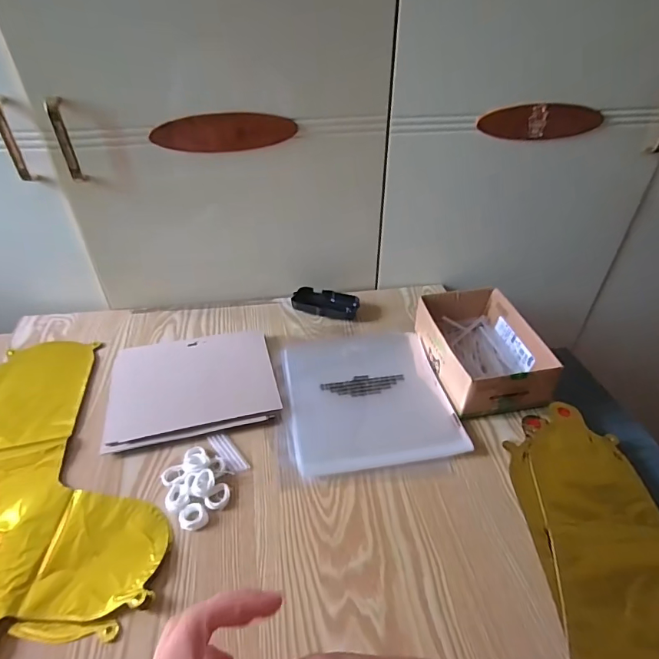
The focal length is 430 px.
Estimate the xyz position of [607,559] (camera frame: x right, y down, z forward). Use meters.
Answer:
(0.266, 0.220, 0.412)

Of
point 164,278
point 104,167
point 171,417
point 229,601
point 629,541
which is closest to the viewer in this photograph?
point 229,601

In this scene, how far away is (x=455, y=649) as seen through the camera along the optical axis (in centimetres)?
36.1

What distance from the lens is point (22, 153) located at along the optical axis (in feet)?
1.882

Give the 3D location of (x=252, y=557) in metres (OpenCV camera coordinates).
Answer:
(-0.075, 0.223, 0.419)

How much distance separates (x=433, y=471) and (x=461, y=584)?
11.9 cm

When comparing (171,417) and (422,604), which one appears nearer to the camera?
(422,604)

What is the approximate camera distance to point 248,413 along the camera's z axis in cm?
55.2

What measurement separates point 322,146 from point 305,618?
0.663 m

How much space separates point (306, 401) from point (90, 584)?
0.951ft

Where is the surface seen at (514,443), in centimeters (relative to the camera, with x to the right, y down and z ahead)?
(22.4, 13.9, 52.2)

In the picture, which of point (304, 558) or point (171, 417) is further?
point (171, 417)

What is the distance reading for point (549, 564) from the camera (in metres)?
0.414

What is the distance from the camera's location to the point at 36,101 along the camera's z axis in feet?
1.800

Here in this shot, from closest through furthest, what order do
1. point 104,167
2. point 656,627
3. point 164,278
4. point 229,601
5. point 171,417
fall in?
1. point 229,601
2. point 656,627
3. point 171,417
4. point 104,167
5. point 164,278

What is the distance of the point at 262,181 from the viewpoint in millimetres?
741

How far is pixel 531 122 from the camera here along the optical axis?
0.647 m

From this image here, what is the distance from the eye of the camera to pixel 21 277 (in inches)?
40.12

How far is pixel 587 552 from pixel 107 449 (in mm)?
527

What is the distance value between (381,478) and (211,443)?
206mm

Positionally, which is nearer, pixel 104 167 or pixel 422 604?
pixel 422 604

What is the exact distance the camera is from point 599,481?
481mm

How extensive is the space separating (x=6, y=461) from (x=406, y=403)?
0.481 metres
